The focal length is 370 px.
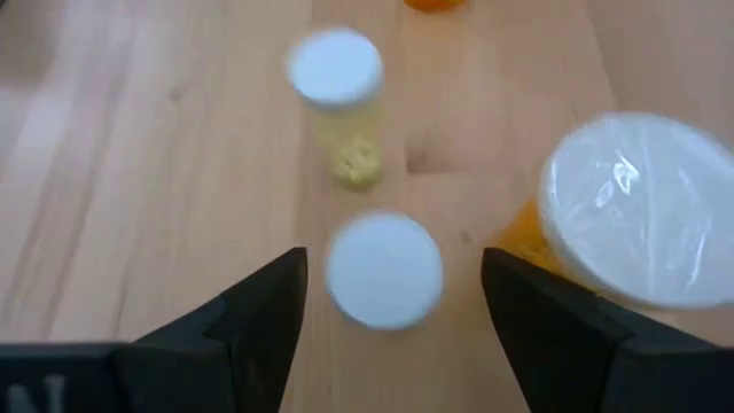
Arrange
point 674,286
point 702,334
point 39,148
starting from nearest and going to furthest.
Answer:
point 674,286
point 702,334
point 39,148

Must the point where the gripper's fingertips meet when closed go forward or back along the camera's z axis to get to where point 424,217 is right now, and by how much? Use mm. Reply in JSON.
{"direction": "forward", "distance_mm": 37}

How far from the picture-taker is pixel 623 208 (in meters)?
0.074

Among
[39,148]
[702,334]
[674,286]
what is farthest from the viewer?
[39,148]

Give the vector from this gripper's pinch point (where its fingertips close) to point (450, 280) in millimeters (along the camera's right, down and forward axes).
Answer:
(21, 8, 27)

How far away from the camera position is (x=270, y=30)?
0.188 meters

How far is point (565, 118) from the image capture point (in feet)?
0.523

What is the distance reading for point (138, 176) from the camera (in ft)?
0.523

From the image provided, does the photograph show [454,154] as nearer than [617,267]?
No

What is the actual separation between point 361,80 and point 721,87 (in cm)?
16.9

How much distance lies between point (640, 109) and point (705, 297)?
12.5 cm

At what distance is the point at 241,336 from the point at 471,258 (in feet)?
0.320

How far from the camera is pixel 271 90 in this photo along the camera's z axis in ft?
0.568

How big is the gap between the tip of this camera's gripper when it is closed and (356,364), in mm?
42

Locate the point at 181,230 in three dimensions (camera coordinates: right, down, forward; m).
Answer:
(-0.073, 0.009, 0.149)

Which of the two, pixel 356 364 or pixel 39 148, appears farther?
pixel 39 148

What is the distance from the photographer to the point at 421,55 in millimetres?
177

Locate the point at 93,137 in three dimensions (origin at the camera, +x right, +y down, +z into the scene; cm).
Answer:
(-12.4, -3.2, 16.8)

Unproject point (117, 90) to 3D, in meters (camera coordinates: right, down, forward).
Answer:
(-0.120, -0.057, 0.179)

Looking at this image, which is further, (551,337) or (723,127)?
(723,127)

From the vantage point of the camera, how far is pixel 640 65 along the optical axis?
0.550 feet

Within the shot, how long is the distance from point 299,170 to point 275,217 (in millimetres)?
23

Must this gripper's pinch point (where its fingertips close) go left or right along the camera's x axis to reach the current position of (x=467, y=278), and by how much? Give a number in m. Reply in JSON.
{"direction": "right", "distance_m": 0.027}

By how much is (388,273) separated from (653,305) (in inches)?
1.94

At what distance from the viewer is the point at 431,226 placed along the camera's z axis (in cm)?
14.4

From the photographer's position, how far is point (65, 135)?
170 mm

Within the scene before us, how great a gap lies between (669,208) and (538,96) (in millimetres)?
108
